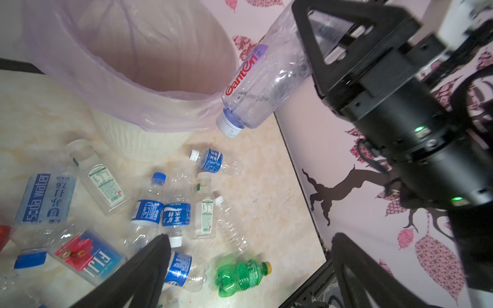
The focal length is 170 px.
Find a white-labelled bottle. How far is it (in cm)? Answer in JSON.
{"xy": [144, 222], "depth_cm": 36.9}
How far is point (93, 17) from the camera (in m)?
0.290
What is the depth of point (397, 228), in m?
0.565
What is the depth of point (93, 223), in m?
0.361
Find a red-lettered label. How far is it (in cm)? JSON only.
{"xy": [259, 50], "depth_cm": 17.0}
